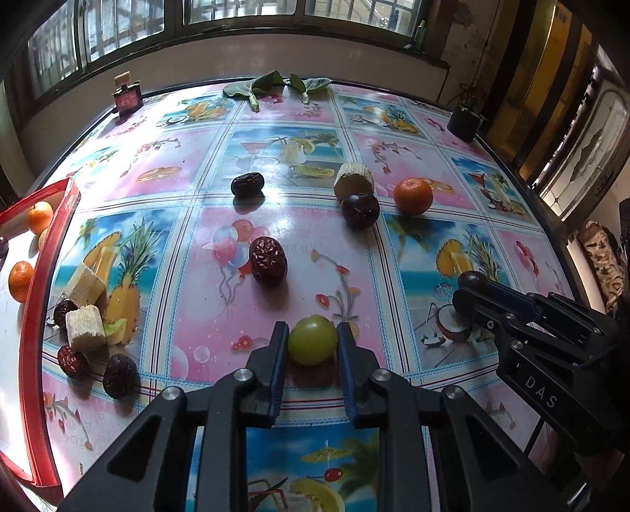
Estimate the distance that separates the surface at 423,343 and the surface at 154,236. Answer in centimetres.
20.5 centimetres
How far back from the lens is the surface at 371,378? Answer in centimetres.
7.7 centimetres
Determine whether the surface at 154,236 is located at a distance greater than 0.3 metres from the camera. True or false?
false
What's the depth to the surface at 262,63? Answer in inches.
31.5 inches
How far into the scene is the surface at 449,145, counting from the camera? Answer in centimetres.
30.9 centimetres
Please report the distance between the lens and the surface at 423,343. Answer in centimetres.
13.6 centimetres
